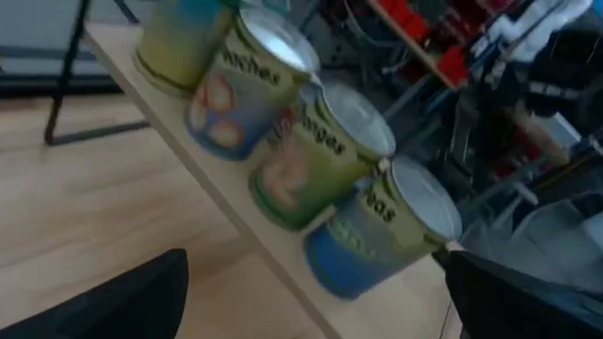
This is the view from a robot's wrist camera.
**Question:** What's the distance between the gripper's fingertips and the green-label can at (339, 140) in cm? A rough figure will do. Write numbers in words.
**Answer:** Fourteen centimetres.

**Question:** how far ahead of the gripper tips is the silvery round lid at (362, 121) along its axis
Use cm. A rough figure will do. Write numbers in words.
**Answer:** Sixteen centimetres.

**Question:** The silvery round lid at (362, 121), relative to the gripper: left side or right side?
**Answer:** Right.

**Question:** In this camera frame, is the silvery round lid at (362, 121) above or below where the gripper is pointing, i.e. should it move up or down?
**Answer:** Up.

